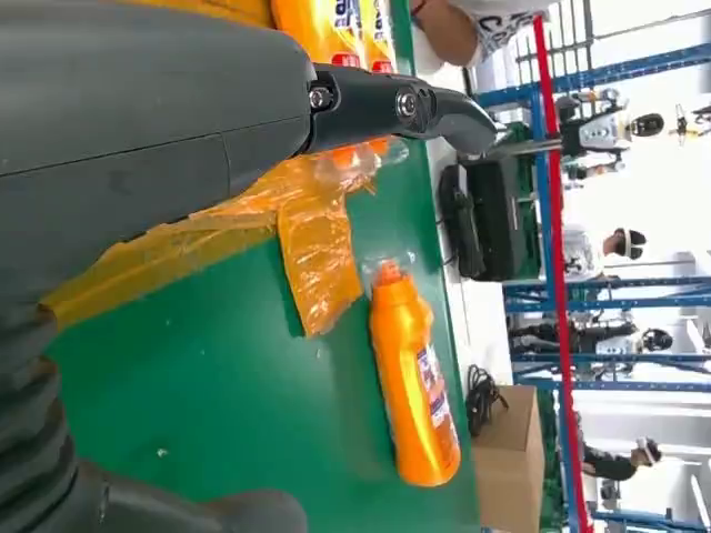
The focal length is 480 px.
1. Which one is more distant from the lens: the point at (x=76, y=401) or the point at (x=492, y=230)?
the point at (x=492, y=230)
2. Estimate the camera's range to the point at (x=490, y=205).
around 88.1 cm
3. please estimate depth for the point at (x=496, y=225)
around 88.6 cm
